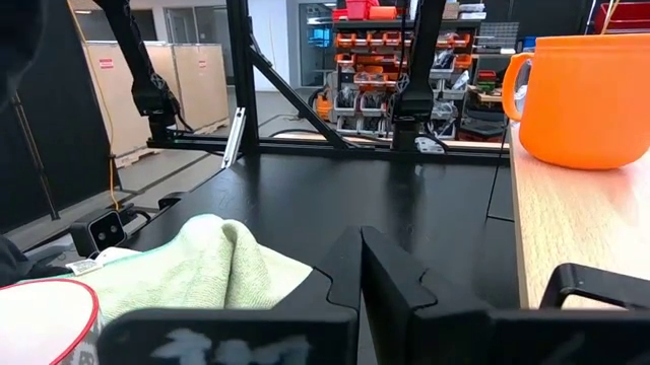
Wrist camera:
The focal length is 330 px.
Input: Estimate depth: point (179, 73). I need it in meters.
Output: Estimated at 3.299 meters.
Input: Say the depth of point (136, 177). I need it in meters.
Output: Somewhere near 2.795 meters.
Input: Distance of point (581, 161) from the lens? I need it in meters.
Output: Roughly 0.237 meters.
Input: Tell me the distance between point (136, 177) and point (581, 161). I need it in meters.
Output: Roughly 3.131 meters in a straight line.
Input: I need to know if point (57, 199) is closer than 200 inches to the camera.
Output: Yes.
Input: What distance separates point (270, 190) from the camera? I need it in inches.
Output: It's 22.2 inches away.
